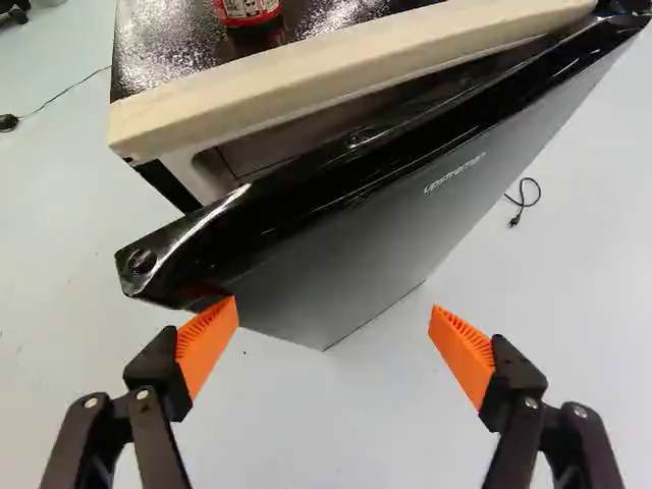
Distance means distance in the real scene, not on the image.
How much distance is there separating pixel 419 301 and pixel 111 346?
1146 millimetres

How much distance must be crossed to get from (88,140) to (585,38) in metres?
2.076

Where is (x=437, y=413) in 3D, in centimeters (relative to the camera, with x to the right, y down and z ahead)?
(32.3, 49.6, 76.4)

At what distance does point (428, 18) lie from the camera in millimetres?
202

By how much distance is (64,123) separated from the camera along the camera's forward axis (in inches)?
57.02

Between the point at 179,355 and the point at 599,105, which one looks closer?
the point at 179,355

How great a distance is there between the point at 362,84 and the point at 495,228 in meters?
1.045

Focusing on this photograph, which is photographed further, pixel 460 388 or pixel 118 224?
pixel 118 224

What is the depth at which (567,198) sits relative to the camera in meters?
1.051

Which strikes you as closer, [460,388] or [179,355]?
[179,355]

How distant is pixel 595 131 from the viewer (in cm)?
118.2

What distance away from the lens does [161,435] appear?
0.289 ft

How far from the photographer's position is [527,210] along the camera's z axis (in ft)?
3.413

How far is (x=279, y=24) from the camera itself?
9.25 inches

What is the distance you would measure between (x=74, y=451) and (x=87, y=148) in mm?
1942

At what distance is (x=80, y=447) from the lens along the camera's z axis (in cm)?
8.2

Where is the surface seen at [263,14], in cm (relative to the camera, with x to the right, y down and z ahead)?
(-6.5, -22.0, 21.7)

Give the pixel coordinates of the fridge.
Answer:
(172, 49)
